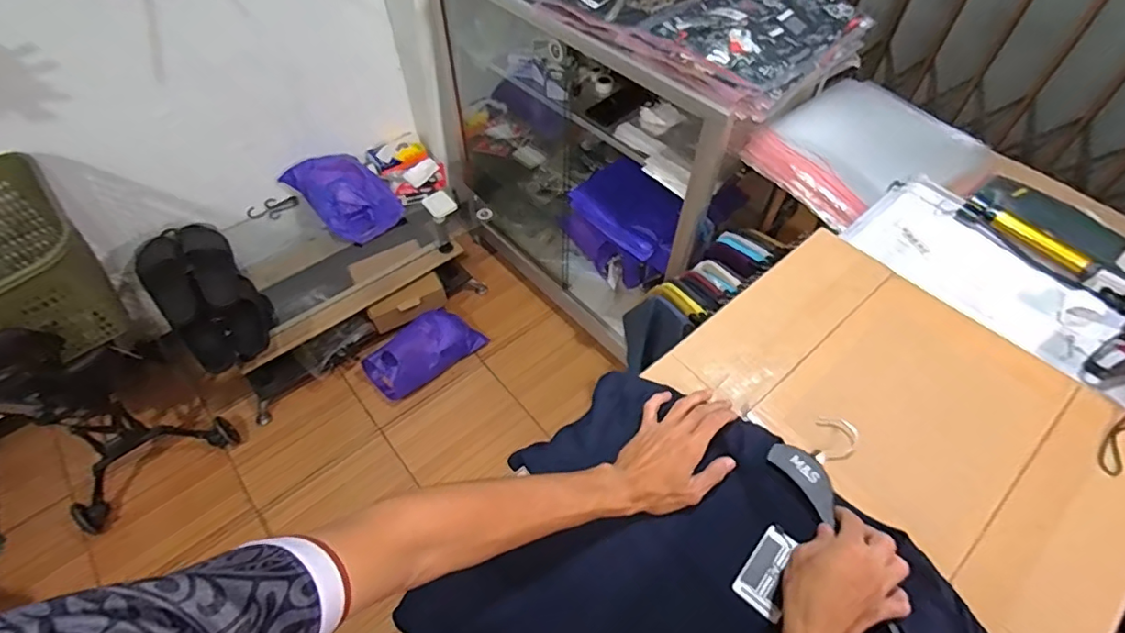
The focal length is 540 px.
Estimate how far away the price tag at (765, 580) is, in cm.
55.0
